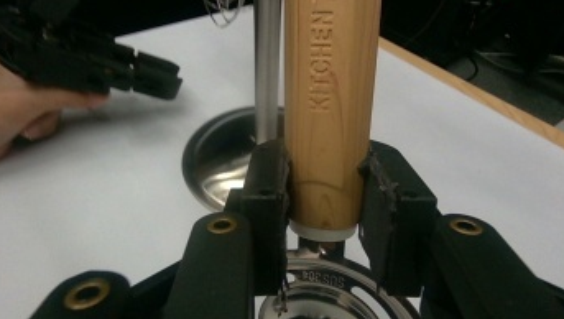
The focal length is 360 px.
Operator: Quick one: the wooden handle located at (332, 81) nearer the lens than the spot at (212, 300)?
Robot: no
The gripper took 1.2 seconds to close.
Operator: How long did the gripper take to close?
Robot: The gripper took 1.2 seconds to close.
Operator: Could you estimate how far the spot at (556, 99) is from the camera?
Robot: 153.1 cm
Operator: The spot at (104, 17) or the spot at (528, 81), farther from camera?
Robot: the spot at (528, 81)
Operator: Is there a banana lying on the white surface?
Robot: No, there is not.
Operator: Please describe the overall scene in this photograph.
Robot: A dark gripper holds a wooden handle embossed with the word "KITCHEN" above a white surface. Behind it are a shiny metal bowl-shaped utensil and part of a wire utensil. At the left, a person's hand is visible beside another dark mechanical device.
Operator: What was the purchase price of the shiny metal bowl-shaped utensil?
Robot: The price cannot be determined from the photograph.
Operator: From where this photo was taken, how far away is the spot at (122, 160)?
Robot: 31.6 cm
